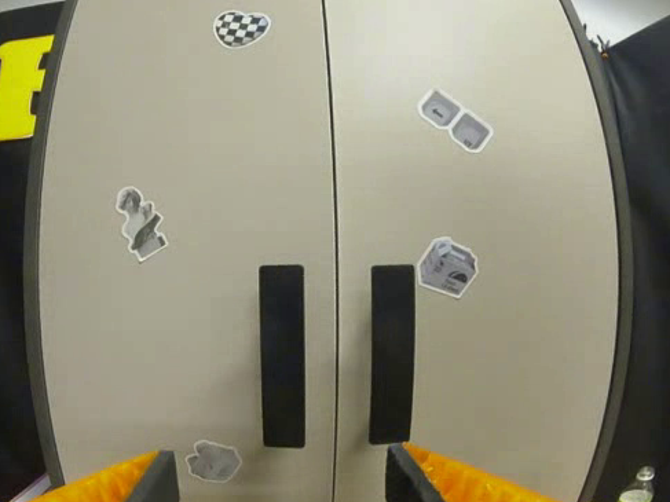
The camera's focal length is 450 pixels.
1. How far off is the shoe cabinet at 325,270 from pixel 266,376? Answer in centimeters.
10.0 centimetres.
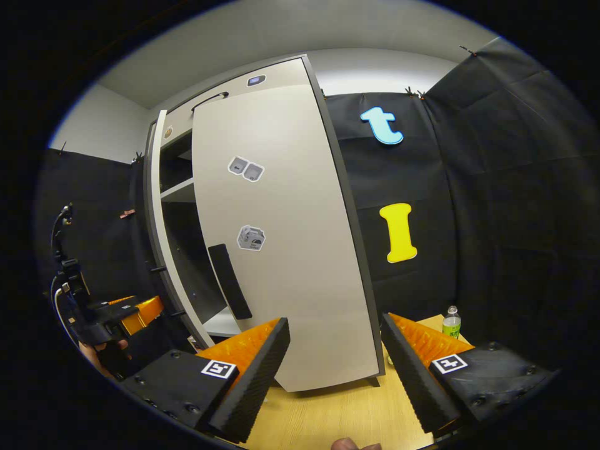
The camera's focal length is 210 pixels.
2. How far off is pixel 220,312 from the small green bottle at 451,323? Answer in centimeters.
77.9 centimetres.
